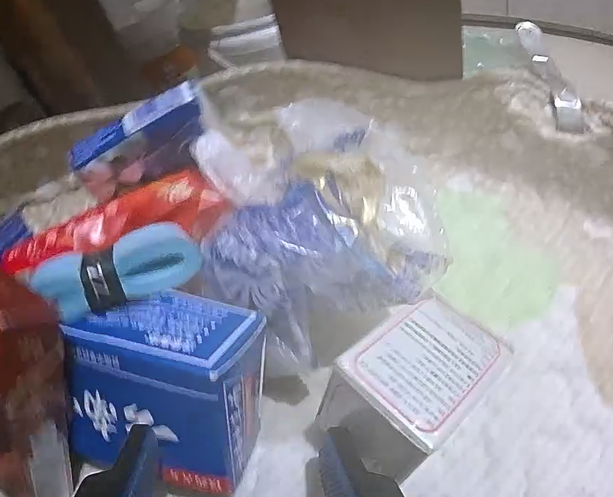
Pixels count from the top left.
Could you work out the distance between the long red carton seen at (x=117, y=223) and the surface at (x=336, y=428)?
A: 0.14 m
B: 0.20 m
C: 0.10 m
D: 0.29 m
A
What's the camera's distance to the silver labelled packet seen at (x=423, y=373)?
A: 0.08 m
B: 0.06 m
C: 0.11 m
C
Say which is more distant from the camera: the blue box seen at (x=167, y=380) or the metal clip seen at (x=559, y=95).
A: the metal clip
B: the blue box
A
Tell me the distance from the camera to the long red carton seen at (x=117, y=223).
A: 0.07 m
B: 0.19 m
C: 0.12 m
B
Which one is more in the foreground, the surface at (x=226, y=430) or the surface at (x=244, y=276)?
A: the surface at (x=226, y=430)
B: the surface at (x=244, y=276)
A
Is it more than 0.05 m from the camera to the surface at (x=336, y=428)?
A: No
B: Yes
B
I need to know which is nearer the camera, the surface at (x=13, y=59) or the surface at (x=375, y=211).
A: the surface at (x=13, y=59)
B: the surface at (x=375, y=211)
B
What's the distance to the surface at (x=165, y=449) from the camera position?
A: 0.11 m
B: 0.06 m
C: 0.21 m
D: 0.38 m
A
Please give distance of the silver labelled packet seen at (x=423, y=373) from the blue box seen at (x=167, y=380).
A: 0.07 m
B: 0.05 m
A
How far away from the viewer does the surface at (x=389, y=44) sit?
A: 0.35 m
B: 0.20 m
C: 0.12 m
B
